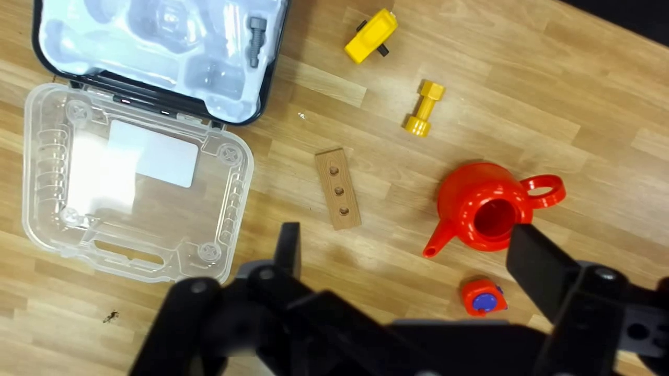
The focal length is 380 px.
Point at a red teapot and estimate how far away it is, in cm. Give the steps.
Pixel: (479, 193)
Opposite edges: (488, 162), (497, 251)
Size in pixels = √((497 − 488)² + (251 − 162)²) = 89 px
Actual size ≈ 11.4 cm
Distance = focal length × actual size ÷ size in pixels = 380 × 11.4 ÷ 89 = 48.7 cm
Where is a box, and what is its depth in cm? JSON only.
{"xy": [157, 100], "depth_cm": 46.9}
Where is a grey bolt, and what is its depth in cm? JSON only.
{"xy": [255, 41], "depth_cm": 44.1}
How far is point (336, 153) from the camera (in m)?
0.518
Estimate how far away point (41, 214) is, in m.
0.555
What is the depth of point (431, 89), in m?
0.472
